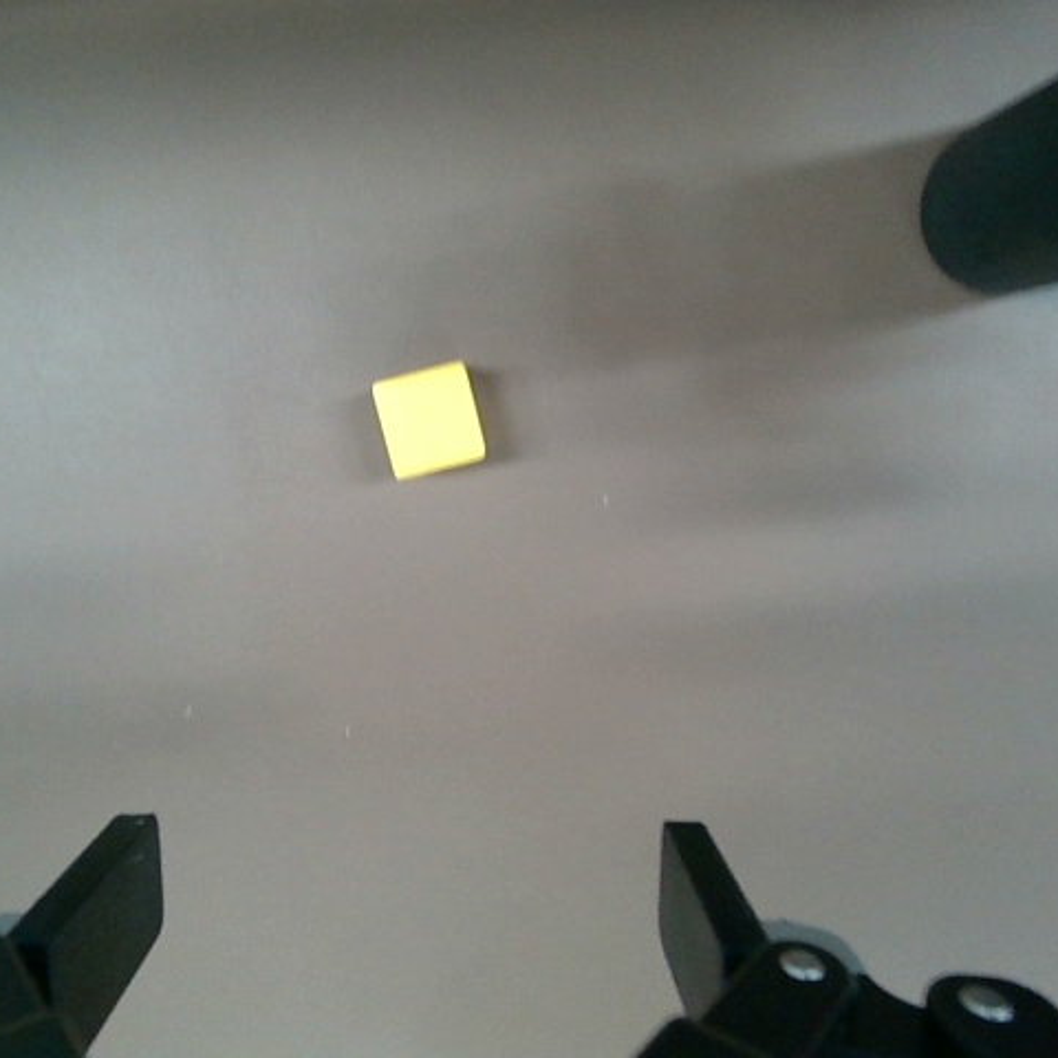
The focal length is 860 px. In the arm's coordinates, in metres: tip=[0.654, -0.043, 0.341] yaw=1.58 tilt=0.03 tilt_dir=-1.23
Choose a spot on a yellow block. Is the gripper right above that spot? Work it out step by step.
Yellow block: pixel (428, 413)
Spot straight below the gripper: (469, 559)
Gap right in the image ≈ -0.018 m
Gap up in the image ≈ 0.085 m
Image right, in the arm's axes = (cos(yaw), sin(yaw)) = (cos(1.58), sin(1.58)) = (-0.009, 1.000)
Image up, in the arm's axes = (-sin(yaw), cos(yaw)) = (-1.000, -0.009)
Move = gap right × image right + gap up × image up = -0.018 × (-0.009, 1.000) + 0.085 × (-1.000, -0.009) = (-0.085, -0.019) m
Target = tip + move = (0.654, -0.043) + (-0.085, -0.019) = (0.569, -0.062) m
Length of the move = √((-0.085)² + (-0.019)²) = 0.087 m
Lined up (within 0.02 m)? 0.087 ≥ 0.02, so no
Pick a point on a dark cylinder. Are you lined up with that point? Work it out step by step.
Dark cylinder: pixel (1054, 192)
Spot straight below the gripper: (469, 559)
Gap right in the image ≈ 0.252 m
Gap up in the image ≈ 0.172 m
Image right, in the arm's axes = (cos(yaw), sin(yaw)) = (cos(1.58), sin(1.58)) = (-0.009, 1.000)
Image up, in the arm's axes = (-sin(yaw), cos(yaw)) = (-1.000, -0.009)
Move = gap right × image right + gap up × image up = 0.252 × (-0.009, 1.000) + 0.172 × (-1.000, -0.009) = (-0.174, 0.250) m
Target = tip + move = (0.654, -0.043) + (-0.174, 0.250) = (0.480, 0.207) m
Length of the move = √((-0.174)² + 0.250²) = 0.305 m
Lined up (within 0.02 m)? 0.305 ≥ 0.02, so no
